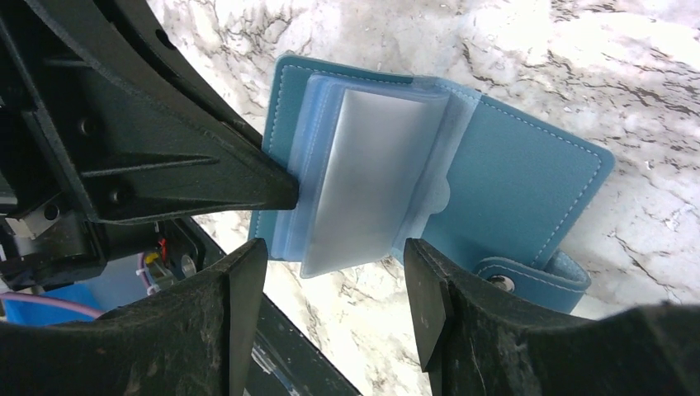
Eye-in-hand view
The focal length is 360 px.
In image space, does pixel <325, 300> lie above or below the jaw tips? below
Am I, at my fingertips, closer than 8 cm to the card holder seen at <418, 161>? yes
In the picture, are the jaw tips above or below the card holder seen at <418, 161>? below
